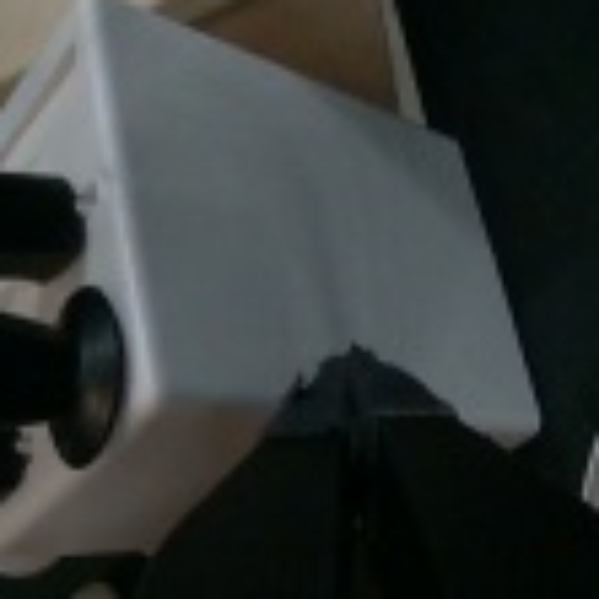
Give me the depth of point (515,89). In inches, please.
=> 11.2
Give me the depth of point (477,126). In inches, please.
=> 11.2
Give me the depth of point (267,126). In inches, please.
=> 7.5
